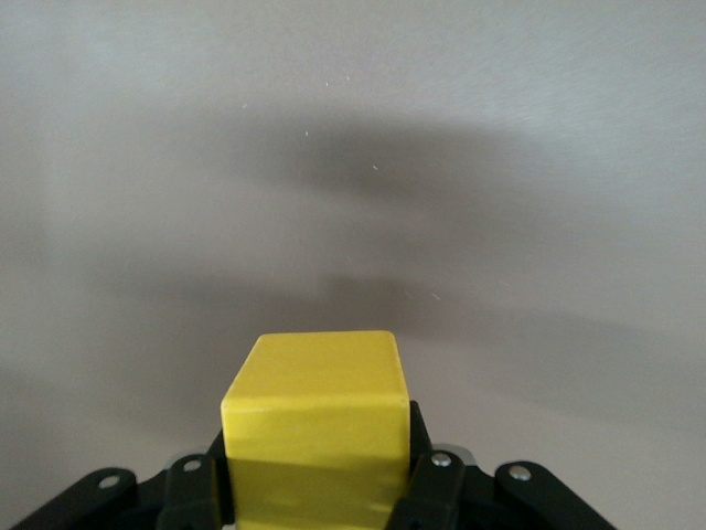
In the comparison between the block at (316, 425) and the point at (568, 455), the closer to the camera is the block at (316, 425).
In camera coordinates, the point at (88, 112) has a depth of 27.4cm.
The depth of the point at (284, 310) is 28.1cm.
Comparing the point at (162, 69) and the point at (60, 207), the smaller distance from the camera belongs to the point at (162, 69).
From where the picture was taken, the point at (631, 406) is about 24.5cm away.
